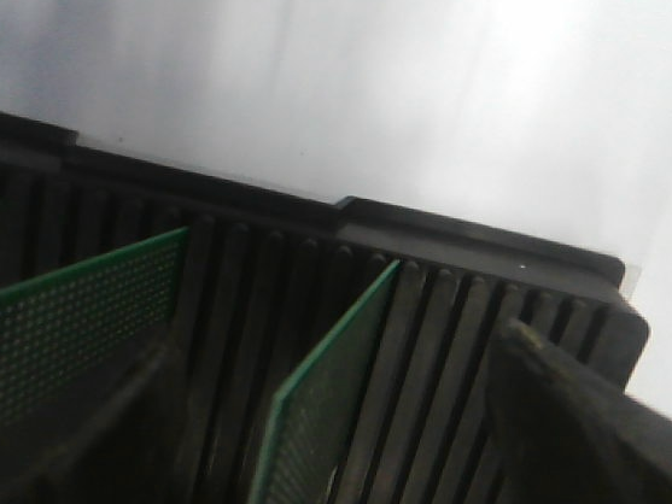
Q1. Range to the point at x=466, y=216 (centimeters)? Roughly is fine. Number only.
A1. 19

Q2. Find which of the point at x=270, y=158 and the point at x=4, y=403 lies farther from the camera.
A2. point at x=270, y=158

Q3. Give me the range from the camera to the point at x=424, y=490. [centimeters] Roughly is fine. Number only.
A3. 18

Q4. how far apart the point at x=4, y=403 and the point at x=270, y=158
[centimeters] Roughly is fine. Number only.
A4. 10

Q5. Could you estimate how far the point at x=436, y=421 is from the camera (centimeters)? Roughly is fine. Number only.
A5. 17

